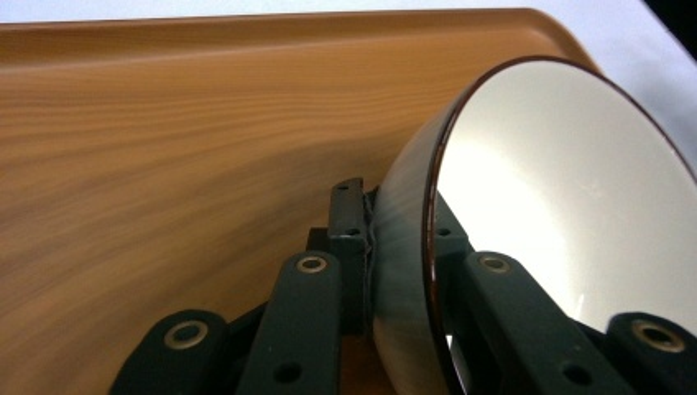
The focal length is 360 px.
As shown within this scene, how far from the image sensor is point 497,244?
16.7 centimetres

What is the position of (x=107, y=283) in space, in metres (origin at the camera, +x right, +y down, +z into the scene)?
(-0.071, 0.025, 0.104)

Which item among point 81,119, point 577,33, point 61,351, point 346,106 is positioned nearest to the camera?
point 61,351

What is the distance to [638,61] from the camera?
325 millimetres

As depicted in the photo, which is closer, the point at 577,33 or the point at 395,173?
the point at 395,173

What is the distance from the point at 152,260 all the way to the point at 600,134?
0.592 ft

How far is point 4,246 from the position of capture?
0.323ft

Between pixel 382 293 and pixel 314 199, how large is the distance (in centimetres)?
6.3

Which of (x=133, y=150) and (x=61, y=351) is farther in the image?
(x=133, y=150)

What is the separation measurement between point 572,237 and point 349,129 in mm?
119

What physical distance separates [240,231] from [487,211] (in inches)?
4.42

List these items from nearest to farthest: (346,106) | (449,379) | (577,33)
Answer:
1. (449,379)
2. (346,106)
3. (577,33)

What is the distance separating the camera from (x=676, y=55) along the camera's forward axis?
36.7cm

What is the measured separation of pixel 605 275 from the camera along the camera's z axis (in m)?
0.16

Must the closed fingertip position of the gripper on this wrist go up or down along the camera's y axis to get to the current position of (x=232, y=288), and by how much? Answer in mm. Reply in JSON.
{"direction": "down", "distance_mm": 22}

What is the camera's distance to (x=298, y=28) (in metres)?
0.17

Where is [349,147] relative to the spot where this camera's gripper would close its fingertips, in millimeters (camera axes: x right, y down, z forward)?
(-9, -30, 44)

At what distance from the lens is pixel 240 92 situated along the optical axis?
148 mm

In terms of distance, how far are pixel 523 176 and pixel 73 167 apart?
0.18 m

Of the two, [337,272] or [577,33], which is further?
[577,33]

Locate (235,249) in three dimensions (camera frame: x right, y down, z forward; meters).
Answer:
(-0.038, 0.017, 0.121)

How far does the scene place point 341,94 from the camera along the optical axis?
0.17m

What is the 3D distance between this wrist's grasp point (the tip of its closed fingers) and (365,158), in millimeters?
51

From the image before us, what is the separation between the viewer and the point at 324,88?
16.6cm

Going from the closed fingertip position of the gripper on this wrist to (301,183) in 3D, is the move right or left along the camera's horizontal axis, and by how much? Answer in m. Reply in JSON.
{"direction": "left", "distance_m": 0.028}

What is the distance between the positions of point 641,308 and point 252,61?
196mm

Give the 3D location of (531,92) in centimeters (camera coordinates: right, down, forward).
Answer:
(7.0, -4.0, 13.6)
